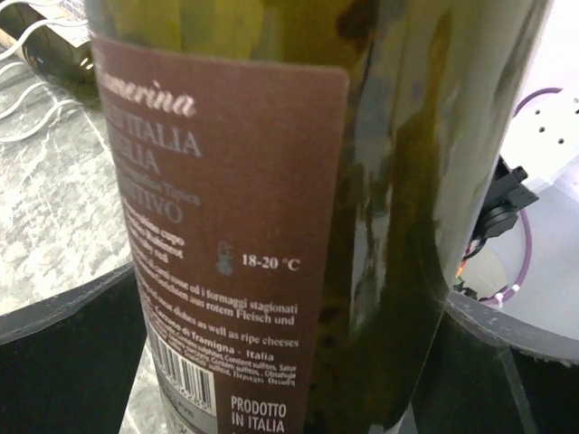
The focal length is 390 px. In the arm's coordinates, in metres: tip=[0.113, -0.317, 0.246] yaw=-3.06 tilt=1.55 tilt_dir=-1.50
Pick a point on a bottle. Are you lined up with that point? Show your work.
Bottle: pixel (55, 51)
Going straight down, the gripper lands at: (205, 402)
Offset right in the picture ~ -0.211 m
Offset up in the picture ~ 0.313 m
Picture right, in the arm's axes = (cos(yaw), sin(yaw)) = (cos(-3.06), sin(-3.06)) = (-0.997, -0.082)
Picture up, in the arm's axes = (-sin(yaw), cos(yaw)) = (0.082, -0.997)
Move = offset right * picture right + offset up * picture up = -0.211 * (-0.997, -0.082) + 0.313 * (0.082, -0.997) = (0.236, -0.295) m
Goal = tip + move = (0.113, -0.317) + (0.236, -0.295) = (0.349, -0.612) m
Length of the move = sqrt(0.236**2 + (-0.295)**2) = 0.378 m
Lined up (within 0.02 m)? 0.378 >= 0.02, so no
